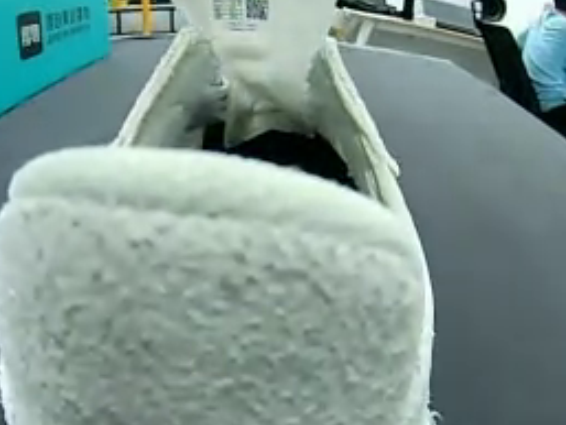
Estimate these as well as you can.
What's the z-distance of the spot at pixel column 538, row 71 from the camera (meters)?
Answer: Looks like 2.078 metres.
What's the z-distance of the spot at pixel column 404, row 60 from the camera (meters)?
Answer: Looks like 0.881 metres.
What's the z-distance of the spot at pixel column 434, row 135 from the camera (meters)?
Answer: Looks like 0.450 metres.
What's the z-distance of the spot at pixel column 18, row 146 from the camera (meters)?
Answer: Looks like 0.347 metres.
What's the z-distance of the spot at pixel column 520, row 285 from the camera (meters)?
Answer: Looks like 0.234 metres.
